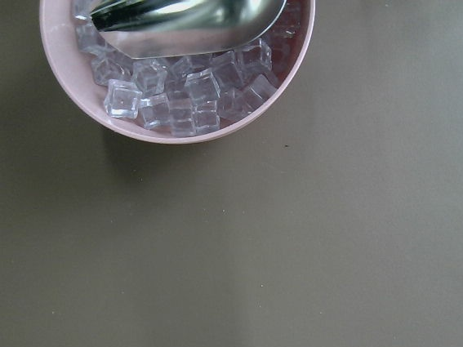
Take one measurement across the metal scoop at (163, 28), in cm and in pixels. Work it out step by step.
Actual span ≈ 12.8 cm
Opposite edges: (97, 28), (268, 28)
Span in the image = 268 - 97 = 171 px
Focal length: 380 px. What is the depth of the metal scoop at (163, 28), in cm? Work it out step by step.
Depth = focal length × actual span / span in the image = 380 × 12.8 / 171 = 28.4 cm
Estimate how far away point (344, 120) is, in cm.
35.1
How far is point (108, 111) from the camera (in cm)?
29.2
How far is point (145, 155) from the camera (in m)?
0.36
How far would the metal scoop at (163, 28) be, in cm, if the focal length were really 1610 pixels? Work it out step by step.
Depth = focal length × actual span / span in the image = 1610 × 12.8 / 171 = 120.5 cm
